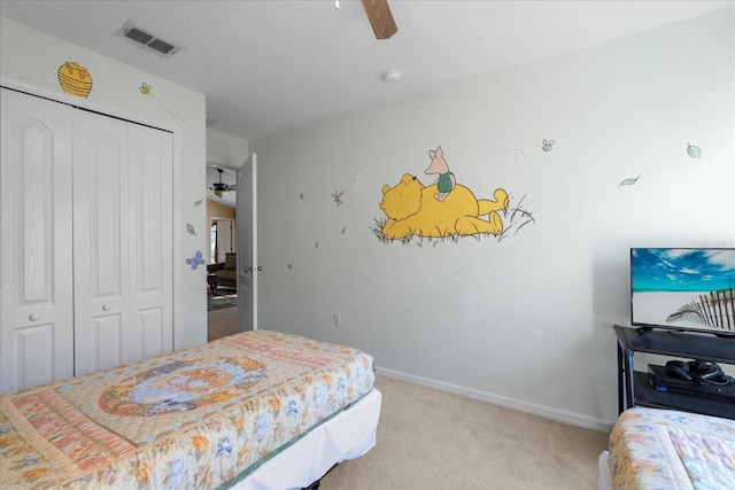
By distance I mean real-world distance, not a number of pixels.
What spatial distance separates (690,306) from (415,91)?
236 cm

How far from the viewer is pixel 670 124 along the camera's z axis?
6.65 ft

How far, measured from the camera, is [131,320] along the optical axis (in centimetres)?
251

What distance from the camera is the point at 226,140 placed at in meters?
4.02

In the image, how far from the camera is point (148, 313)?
103 inches

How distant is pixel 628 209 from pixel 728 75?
2.78 feet

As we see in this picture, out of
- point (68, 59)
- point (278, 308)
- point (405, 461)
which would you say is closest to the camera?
point (405, 461)

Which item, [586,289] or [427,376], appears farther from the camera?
[427,376]

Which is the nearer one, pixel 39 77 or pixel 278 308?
pixel 39 77

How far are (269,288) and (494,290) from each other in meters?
2.58

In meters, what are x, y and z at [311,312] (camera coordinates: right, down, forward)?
(-0.60, 0.72, 3.63)

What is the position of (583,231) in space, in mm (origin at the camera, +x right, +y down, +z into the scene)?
(1443, -92, 2260)

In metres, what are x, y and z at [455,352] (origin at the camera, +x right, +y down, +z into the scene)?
(0.71, 0.88, 2.76)

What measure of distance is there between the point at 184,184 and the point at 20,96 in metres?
1.05

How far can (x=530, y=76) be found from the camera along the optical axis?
7.97 feet

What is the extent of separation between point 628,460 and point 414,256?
203cm

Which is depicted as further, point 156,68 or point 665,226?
point 156,68

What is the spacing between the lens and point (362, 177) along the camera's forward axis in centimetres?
327

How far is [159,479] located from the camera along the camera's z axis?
1.00 metres

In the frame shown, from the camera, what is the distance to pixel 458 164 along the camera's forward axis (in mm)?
2730

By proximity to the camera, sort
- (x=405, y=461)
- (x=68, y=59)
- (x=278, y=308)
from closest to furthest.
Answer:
(x=405, y=461), (x=68, y=59), (x=278, y=308)

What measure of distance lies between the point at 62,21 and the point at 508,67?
2.86 metres

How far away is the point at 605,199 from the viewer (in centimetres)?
220
